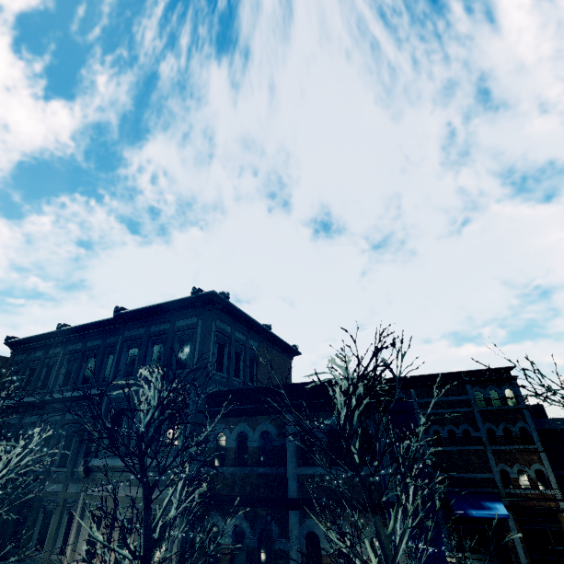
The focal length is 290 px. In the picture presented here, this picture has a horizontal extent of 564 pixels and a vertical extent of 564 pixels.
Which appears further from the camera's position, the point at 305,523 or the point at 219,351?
the point at 219,351

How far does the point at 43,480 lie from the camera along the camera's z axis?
13566 millimetres

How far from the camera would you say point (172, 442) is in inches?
293

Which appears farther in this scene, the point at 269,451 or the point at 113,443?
the point at 269,451

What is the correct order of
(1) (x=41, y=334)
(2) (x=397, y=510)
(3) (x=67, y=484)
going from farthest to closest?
(1) (x=41, y=334)
(3) (x=67, y=484)
(2) (x=397, y=510)

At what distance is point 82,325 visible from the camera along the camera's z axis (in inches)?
653

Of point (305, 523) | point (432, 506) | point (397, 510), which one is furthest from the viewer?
point (305, 523)

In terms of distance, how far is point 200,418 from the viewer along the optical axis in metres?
11.8

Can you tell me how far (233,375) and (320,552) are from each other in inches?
308

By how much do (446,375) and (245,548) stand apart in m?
20.1

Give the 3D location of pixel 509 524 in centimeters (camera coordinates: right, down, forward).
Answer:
(1440, 1551, 1876)

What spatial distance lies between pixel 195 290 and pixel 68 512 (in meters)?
10.8

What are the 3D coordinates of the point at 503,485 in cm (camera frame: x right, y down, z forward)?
(1482, 1371, 1980)

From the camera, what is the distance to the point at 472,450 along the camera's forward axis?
829 inches

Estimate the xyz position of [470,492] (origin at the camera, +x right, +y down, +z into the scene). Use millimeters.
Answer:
(12823, 14452, 20122)

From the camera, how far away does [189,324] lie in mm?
13915

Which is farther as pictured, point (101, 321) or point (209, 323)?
point (101, 321)

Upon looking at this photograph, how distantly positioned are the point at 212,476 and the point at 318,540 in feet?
13.9

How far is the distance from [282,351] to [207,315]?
8.67 meters

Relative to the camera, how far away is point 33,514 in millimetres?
12950

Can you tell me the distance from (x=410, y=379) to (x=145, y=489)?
22.4m

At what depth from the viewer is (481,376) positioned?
22733mm

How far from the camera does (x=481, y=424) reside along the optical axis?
2138 cm
